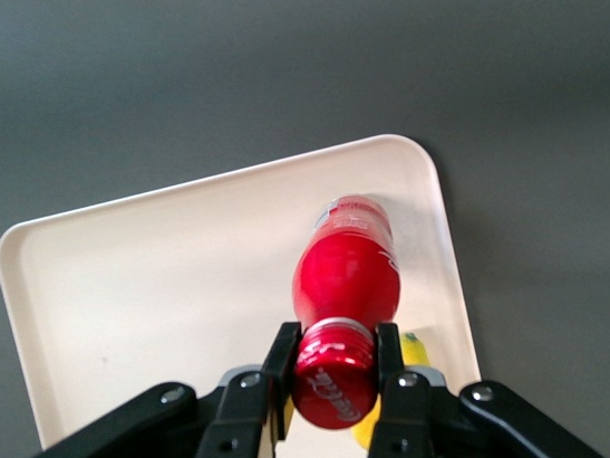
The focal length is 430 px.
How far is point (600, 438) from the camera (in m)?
0.304
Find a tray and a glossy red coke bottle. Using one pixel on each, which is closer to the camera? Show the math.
Tray: pixel (136, 293), depth ≈ 35.5 cm
Glossy red coke bottle: pixel (347, 279), depth ≈ 16.8 cm
Depths: 16.8 < 35.5
Closer: glossy red coke bottle
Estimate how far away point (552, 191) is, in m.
0.298
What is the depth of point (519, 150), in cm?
30.0
